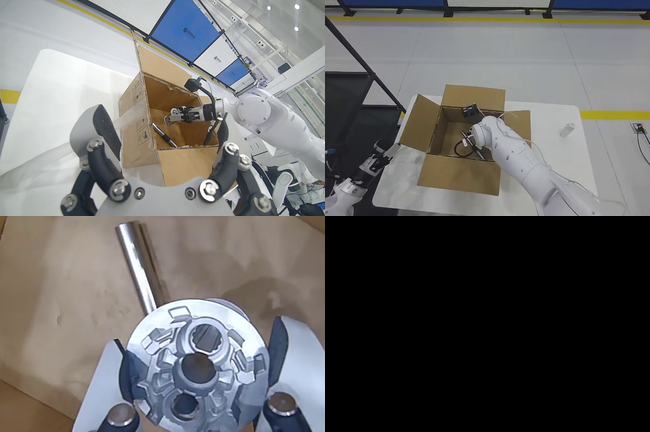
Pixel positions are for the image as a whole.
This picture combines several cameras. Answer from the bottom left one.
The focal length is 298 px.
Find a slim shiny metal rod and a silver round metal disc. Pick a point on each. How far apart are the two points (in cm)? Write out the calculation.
Slim shiny metal rod: pixel (140, 268), depth ≈ 18.9 cm
Silver round metal disc: pixel (195, 379), depth ≈ 10.3 cm
Difference across the image ≈ 6.6 cm
Depth difference = 18.9 - 10.3 = 8.6 cm
Straight-line distance = √(difference across the image² + depth difference²) = √(6.6² + 8.6²) = 10.8 cm
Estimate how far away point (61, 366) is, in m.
0.230
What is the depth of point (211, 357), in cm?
10.2
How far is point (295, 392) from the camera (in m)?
0.091
